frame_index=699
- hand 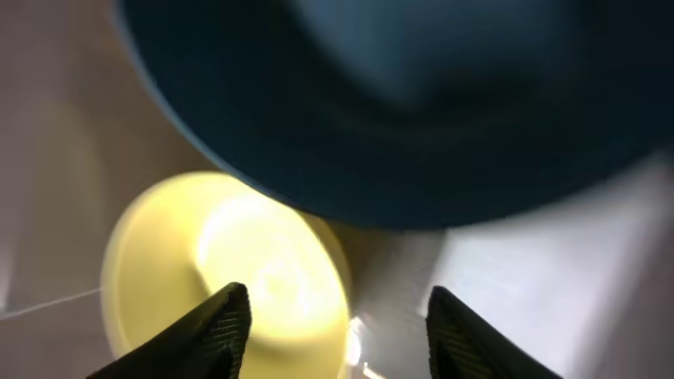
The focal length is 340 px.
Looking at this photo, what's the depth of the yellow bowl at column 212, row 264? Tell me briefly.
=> About 7.7 inches.
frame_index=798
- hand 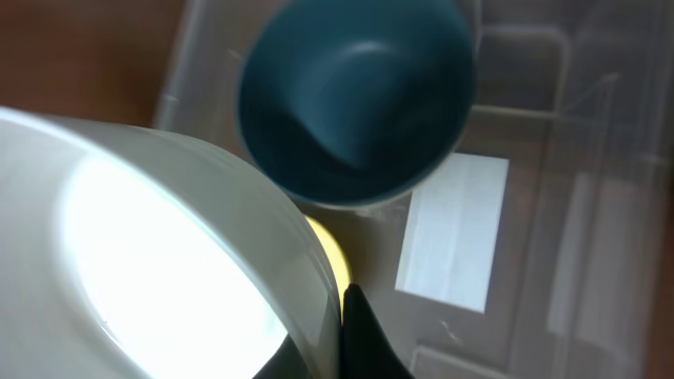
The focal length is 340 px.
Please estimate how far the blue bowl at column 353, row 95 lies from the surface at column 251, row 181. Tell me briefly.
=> Around 7.8 inches.
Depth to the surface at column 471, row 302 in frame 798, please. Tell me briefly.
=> It's roughly 10.6 inches from the lens.
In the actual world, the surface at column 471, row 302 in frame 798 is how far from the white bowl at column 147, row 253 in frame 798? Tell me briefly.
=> I get 9.4 inches.
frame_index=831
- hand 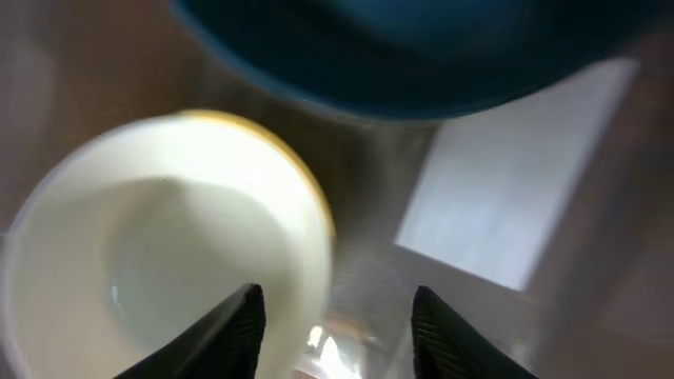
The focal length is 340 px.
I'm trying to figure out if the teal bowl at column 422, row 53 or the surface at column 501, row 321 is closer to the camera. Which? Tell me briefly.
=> The teal bowl at column 422, row 53 is nearer.
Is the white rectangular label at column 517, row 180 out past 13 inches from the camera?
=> no
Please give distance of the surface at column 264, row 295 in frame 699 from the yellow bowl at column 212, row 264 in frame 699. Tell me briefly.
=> About 1.4 inches.
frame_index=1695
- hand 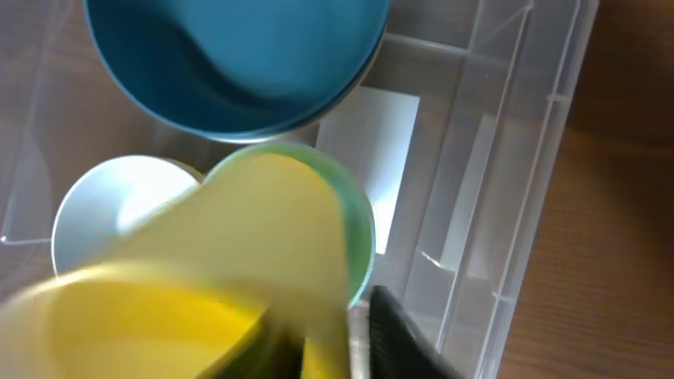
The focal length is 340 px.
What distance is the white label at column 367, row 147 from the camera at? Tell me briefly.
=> It's roughly 10.5 inches from the lens.
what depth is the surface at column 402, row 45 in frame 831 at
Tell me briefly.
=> 6.5 inches or so.
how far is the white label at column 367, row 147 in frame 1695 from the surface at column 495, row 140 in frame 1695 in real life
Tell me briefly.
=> Best guess: 3.9 inches.
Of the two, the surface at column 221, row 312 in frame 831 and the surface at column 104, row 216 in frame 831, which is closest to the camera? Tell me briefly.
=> the surface at column 221, row 312 in frame 831
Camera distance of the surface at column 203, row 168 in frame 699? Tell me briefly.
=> 7.7 inches, roughly.
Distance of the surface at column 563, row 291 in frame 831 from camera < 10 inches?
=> yes
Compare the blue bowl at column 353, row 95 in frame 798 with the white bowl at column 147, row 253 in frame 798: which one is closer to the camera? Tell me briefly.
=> That's the white bowl.
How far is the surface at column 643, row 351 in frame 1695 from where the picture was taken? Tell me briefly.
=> About 10.0 inches.
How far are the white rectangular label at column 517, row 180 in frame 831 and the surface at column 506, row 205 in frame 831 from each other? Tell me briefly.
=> About 0.6 inches.
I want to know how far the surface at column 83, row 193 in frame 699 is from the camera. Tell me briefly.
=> Depth: 8.7 inches.
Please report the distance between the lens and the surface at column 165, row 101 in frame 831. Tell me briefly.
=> 8.1 inches from the camera.
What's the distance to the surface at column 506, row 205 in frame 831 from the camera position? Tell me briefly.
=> 7.2 inches from the camera.
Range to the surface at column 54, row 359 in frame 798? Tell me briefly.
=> Roughly 4.8 inches.
